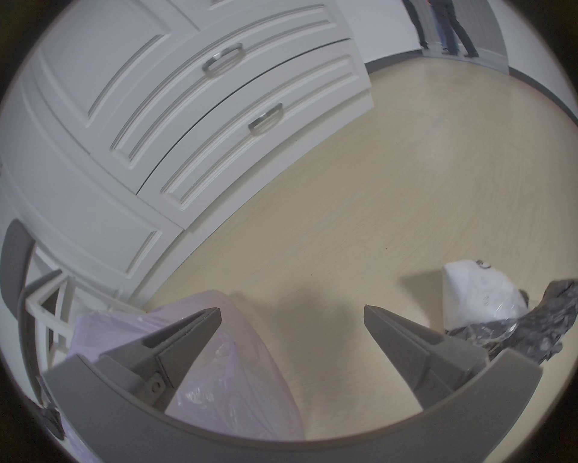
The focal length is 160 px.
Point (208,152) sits 34.4 centimeters from the camera.
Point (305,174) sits 40.7 centimeters from the camera.
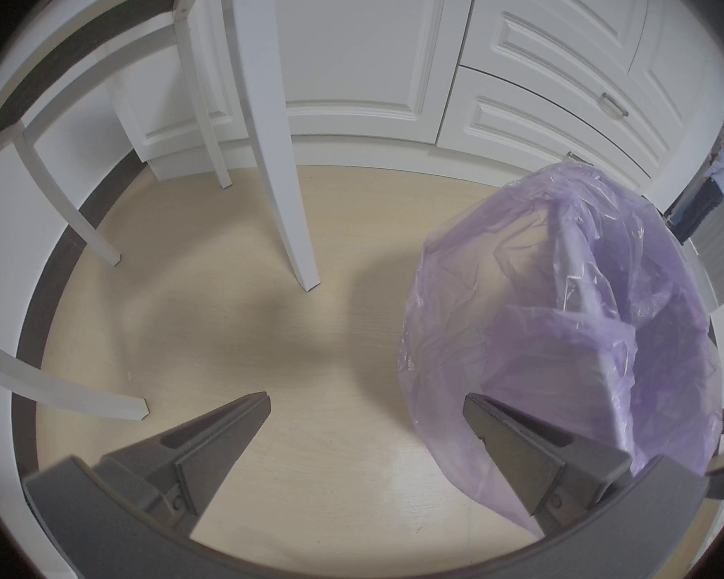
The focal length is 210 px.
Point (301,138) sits 41.7 centimeters from the camera.
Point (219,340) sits 26.8 centimeters from the camera.
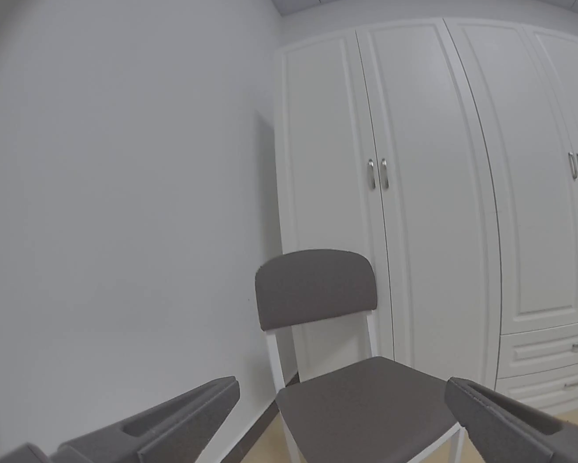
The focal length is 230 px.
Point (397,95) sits 74.0 centimeters from the camera.
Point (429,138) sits 68.2 centimeters from the camera.
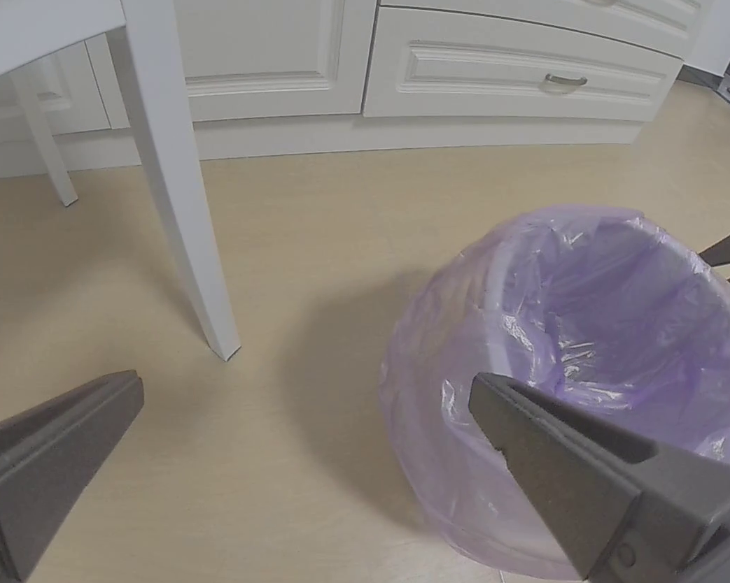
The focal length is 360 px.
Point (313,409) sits 37.9 centimeters from the camera.
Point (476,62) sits 50.0 centimeters from the camera.
